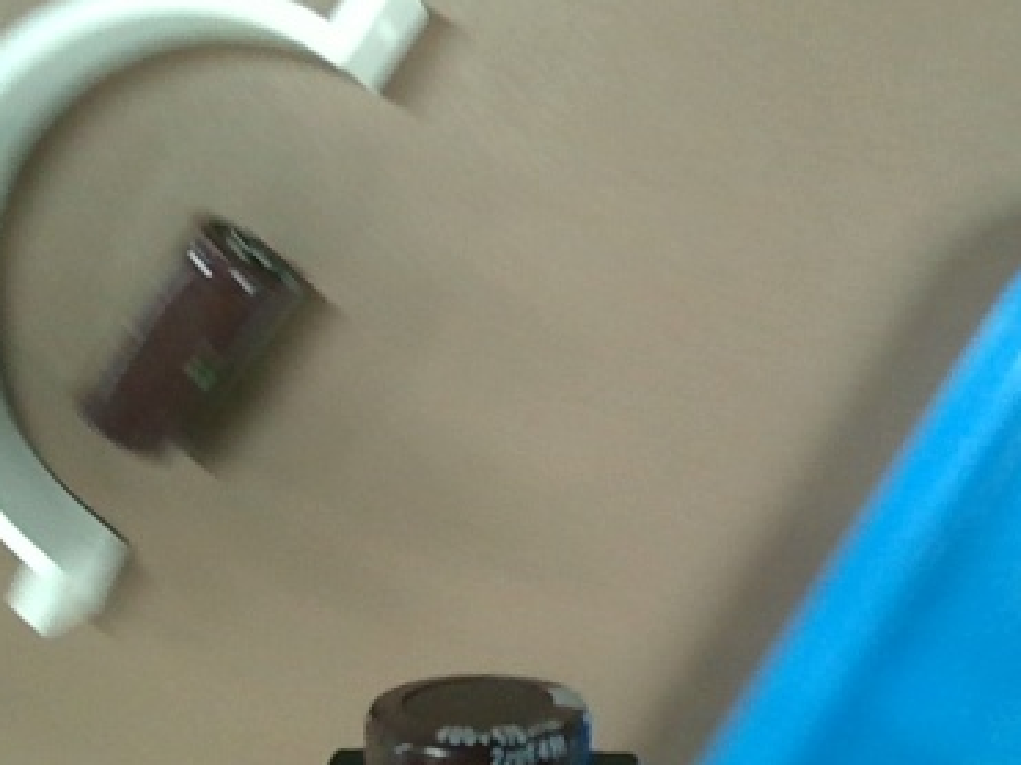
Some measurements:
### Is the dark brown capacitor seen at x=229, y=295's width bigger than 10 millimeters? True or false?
true

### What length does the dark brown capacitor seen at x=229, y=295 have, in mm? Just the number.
64

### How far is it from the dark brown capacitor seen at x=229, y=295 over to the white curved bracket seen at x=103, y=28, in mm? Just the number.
76

